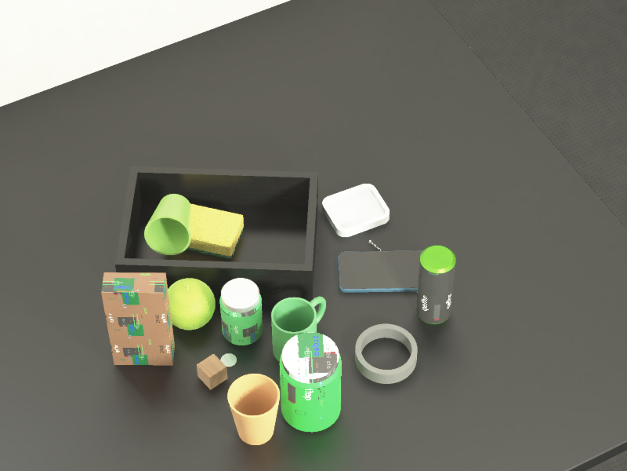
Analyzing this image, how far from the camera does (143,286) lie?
2238mm

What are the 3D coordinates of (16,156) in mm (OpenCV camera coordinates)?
(-498, -132, 2642)

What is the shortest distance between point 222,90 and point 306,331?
0.60m

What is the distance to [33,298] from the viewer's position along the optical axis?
8.045ft

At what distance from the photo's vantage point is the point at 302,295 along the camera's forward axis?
95.94 inches

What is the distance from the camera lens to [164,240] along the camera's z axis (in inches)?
96.89

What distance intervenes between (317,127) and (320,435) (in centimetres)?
61.2

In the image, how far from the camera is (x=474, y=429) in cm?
229.6

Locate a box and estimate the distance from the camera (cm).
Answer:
[138, 318], 227.9 cm

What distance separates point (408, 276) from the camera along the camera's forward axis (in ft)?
8.09

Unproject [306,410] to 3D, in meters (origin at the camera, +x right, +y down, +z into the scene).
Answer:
(-0.011, 0.248, 2.244)

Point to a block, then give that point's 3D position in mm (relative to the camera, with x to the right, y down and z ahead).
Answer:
(212,371), at (-149, 200, 2324)

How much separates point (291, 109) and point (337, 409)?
25.00 inches

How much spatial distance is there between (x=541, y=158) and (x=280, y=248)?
47.5 centimetres

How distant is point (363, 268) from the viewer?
8.125 feet

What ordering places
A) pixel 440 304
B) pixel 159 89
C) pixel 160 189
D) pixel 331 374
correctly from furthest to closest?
pixel 159 89, pixel 160 189, pixel 440 304, pixel 331 374

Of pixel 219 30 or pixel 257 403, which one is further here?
pixel 219 30

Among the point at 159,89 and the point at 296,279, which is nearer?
the point at 296,279

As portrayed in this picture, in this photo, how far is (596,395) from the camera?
2.33 m
